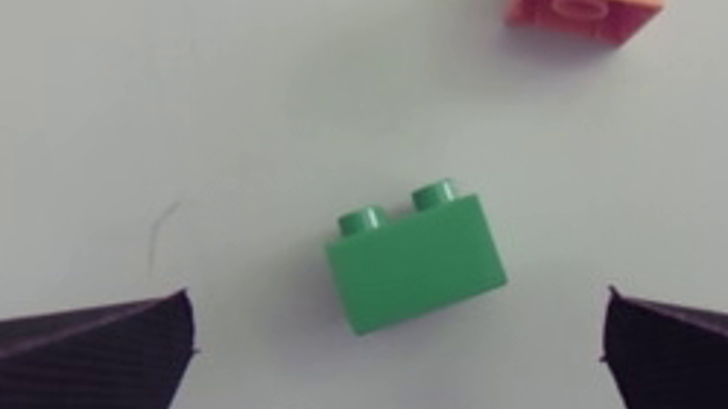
Input: The green brick: how wide?
Output: 1.9 cm
Input: Measure longest side of the green brick.
Output: I make the green brick about 3.2 cm.
